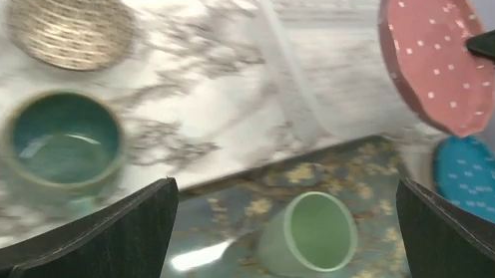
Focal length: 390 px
The lateral correction needed for the pink plate at (427, 21) is to the right.
Measured from the fingertips, the dark teal mug at (62, 144) is 32.8 cm away.
